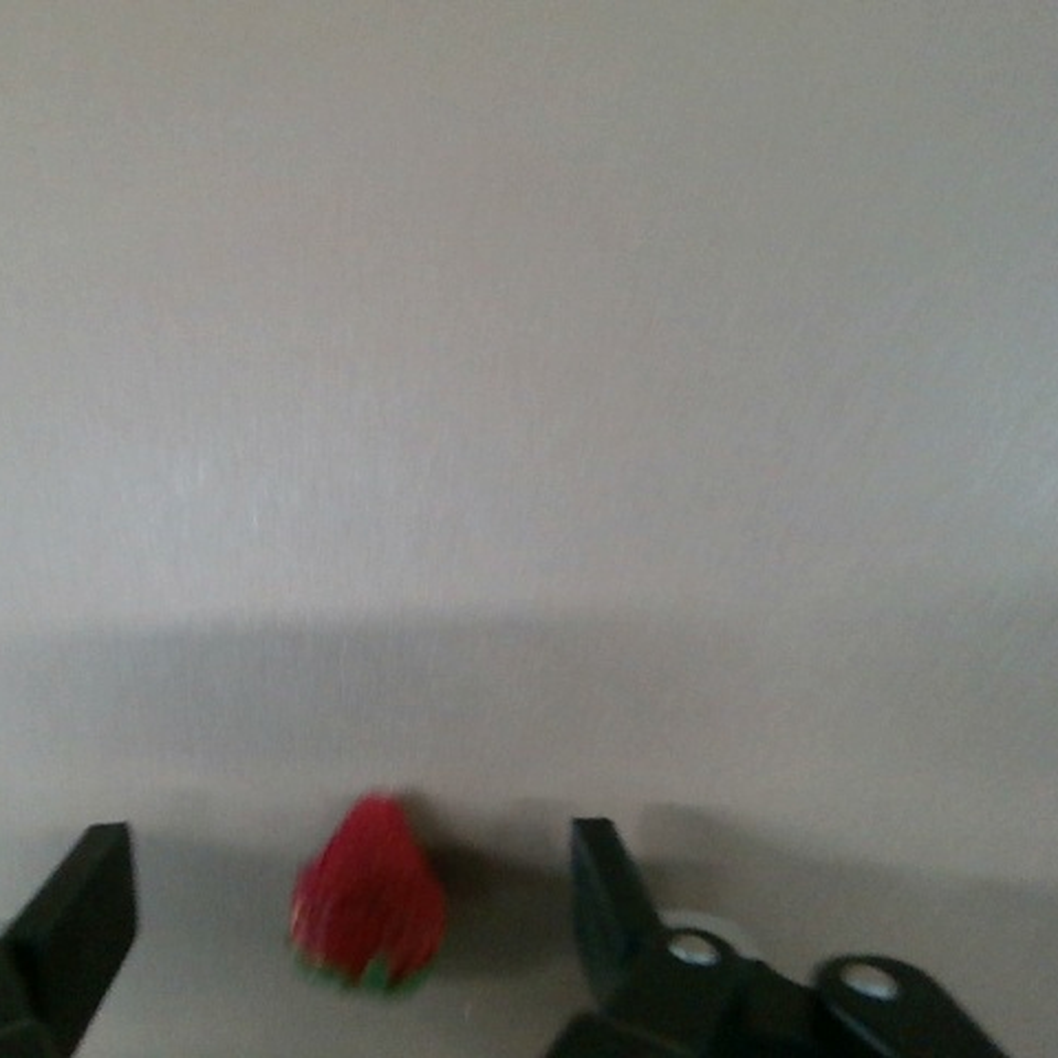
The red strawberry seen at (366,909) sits 16.2 centimeters from the camera.
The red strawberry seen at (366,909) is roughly 2.8 centimeters across.
